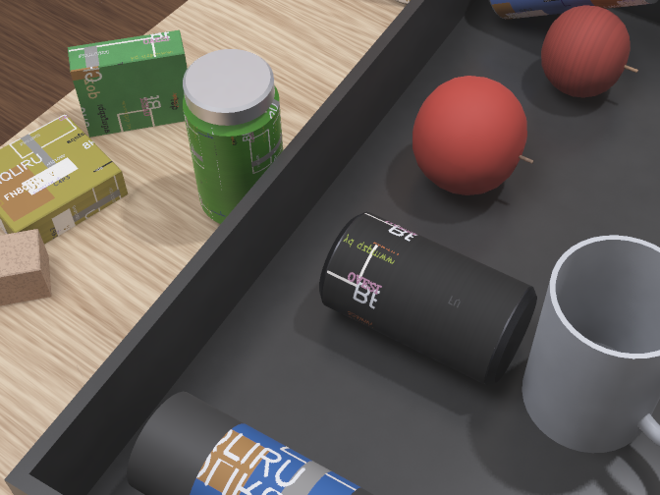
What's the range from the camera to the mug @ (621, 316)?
approximately 61.3 cm

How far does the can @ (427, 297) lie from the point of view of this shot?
approximately 59.8 cm

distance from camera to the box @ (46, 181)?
approximately 70.5 cm

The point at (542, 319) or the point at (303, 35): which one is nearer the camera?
the point at (542, 319)

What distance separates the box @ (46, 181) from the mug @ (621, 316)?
approximately 39.2 cm

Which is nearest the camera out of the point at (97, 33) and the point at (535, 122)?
the point at (535, 122)

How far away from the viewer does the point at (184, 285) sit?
approximately 59.2 cm

